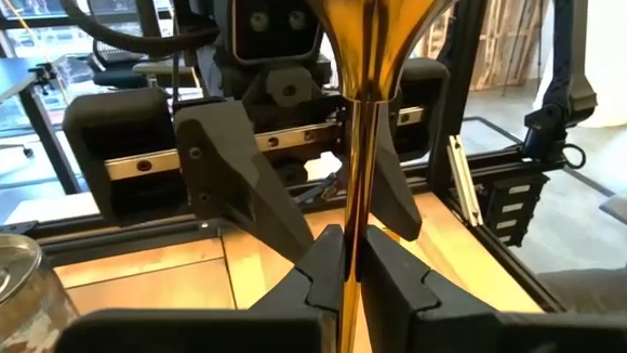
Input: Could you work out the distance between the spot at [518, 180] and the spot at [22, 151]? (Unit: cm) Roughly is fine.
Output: Straight line: 316 cm.
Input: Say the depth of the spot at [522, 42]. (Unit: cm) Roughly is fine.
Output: The spot at [522, 42] sits about 335 cm away.
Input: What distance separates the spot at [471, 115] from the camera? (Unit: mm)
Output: The camera is 3028 mm from the spot at [471, 115].
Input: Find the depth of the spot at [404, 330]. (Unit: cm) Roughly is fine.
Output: 6 cm.
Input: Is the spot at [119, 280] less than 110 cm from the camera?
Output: Yes.
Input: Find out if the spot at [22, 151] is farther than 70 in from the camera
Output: Yes.
